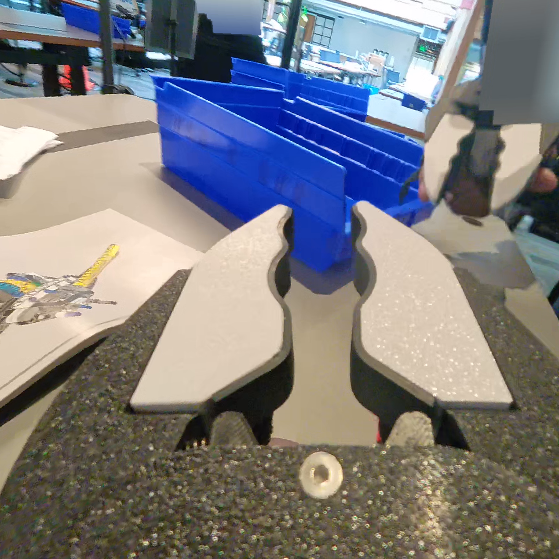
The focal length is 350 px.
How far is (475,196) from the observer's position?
294 millimetres

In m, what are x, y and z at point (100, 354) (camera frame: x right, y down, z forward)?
(-0.035, 0.014, 0.080)

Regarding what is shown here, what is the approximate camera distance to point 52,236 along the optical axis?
0.948 ft

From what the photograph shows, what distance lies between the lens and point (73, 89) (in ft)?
7.131

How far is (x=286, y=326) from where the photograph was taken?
3.18 inches

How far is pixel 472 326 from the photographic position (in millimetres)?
74

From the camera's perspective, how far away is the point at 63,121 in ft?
1.672

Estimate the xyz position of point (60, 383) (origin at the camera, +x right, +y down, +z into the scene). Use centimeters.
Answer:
(-10.6, 4.8, 20.1)

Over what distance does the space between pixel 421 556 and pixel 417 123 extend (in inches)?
84.44

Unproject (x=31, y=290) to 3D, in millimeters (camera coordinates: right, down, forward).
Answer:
(-135, 2, 221)

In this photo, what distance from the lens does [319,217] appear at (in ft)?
0.954

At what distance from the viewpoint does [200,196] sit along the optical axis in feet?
1.308

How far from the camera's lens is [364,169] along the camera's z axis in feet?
1.476
